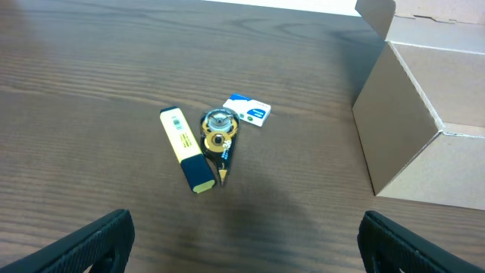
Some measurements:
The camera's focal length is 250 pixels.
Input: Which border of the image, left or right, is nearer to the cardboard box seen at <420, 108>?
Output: Right
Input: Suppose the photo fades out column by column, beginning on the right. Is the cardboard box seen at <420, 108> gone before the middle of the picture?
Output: Yes
